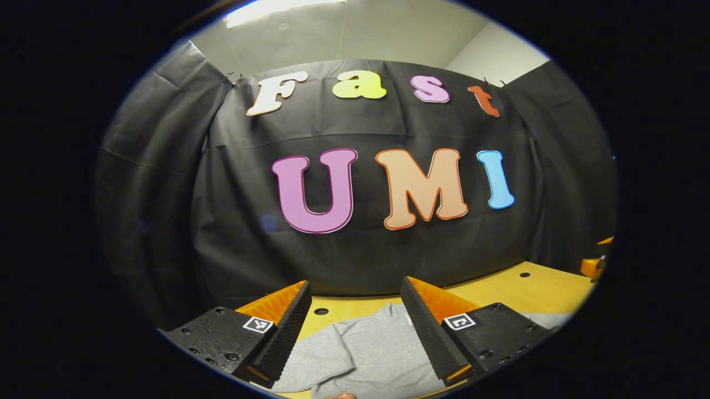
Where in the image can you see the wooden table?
(533,287)

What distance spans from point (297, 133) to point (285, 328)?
27.61 inches

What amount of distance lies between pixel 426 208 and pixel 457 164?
0.246 m

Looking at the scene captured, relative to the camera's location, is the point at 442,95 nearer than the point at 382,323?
No

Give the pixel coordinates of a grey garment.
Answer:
[366, 349]

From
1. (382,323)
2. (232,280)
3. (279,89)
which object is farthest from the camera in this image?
(279,89)

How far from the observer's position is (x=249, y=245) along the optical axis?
0.596m

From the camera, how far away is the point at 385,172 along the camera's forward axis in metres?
0.613

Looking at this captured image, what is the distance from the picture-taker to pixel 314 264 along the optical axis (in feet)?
2.026

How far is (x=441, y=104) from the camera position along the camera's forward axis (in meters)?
0.653

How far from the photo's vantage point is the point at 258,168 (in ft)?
2.013

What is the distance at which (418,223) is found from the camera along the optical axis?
1.995 ft

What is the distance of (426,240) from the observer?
61.2 centimetres

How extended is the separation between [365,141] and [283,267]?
2.106 feet

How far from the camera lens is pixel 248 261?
0.587 meters

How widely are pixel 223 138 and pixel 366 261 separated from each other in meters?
0.839

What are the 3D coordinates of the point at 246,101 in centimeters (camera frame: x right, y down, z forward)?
(-54.1, -57.4, 62.4)

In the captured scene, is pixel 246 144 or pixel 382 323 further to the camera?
pixel 246 144

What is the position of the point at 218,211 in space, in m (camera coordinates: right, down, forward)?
(-0.549, 0.042, 0.562)
